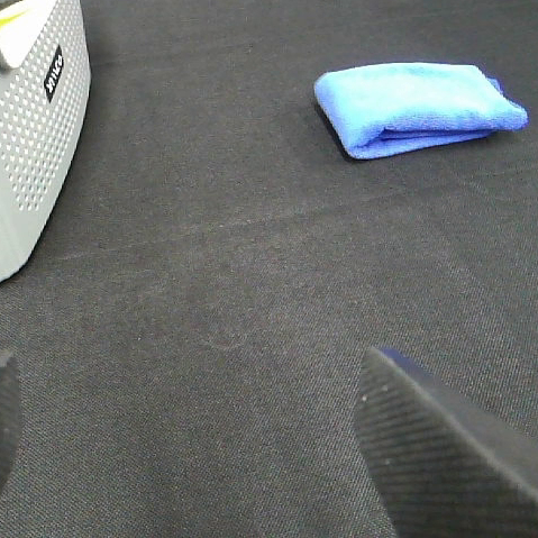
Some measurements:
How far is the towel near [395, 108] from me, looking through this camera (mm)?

486 mm

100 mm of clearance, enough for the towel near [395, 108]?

yes

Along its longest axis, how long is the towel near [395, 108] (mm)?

163 mm

